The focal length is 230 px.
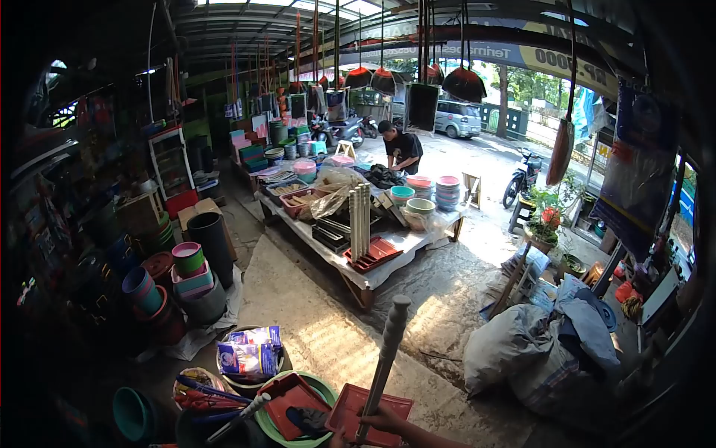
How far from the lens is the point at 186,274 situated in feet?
3.956

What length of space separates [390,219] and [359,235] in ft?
1.907

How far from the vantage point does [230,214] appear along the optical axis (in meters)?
2.763

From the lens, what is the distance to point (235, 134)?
3.322 metres

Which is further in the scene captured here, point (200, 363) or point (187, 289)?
point (187, 289)

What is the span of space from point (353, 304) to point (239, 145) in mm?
3182

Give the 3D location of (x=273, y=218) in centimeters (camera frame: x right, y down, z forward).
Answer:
(-108.3, -9.7, 274.3)

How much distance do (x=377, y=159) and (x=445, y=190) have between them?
1397 millimetres

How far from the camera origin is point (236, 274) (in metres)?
1.855

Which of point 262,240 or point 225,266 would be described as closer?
point 225,266

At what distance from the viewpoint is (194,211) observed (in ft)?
6.251

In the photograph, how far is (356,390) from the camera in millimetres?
696

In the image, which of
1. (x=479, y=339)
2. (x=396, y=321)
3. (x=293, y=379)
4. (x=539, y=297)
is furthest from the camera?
(x=539, y=297)

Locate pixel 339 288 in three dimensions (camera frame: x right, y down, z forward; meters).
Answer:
(-0.170, 0.526, 1.920)

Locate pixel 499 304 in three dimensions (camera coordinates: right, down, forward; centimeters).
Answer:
(112.4, 62.6, 152.3)

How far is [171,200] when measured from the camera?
2341 millimetres

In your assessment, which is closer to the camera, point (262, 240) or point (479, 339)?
point (479, 339)

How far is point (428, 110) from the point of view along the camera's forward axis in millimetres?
1102

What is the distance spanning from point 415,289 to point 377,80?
1937 millimetres

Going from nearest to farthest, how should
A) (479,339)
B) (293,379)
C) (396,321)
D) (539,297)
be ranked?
(396,321), (293,379), (479,339), (539,297)

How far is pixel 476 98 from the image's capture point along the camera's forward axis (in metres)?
1.258

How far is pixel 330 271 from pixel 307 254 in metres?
0.351

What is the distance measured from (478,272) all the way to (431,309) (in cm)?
72.1
